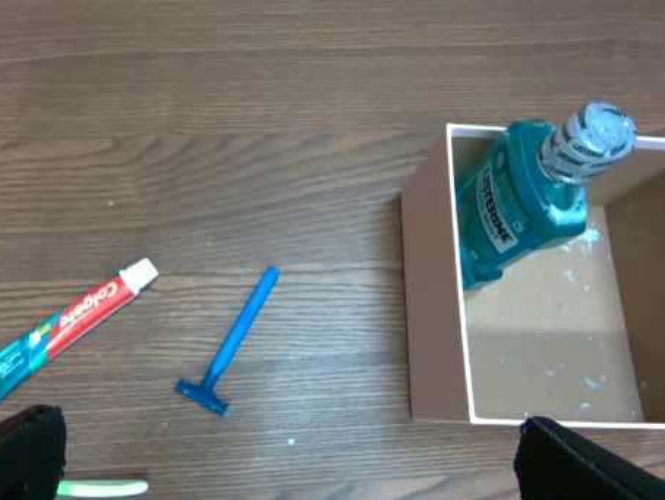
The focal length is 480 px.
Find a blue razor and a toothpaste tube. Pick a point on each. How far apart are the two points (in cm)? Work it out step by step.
Blue razor: pixel (232, 345), depth ≈ 34.5 cm
Toothpaste tube: pixel (65, 333), depth ≈ 33.8 cm
Gap in the image plane ≈ 11.9 cm
Depth gap = 34.5 - 33.8 = 0.7 cm
Distance = sqrt(gap in the image plane^2 + depth gap^2) = sqrt(11.9^2 + 0.7^2) = 11.9 cm
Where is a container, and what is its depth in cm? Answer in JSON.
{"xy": [434, 314], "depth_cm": 31.2}
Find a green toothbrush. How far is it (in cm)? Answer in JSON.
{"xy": [100, 489], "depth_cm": 31.5}
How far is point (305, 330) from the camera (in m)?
0.37
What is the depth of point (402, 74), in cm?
44.4
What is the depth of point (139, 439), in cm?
33.5
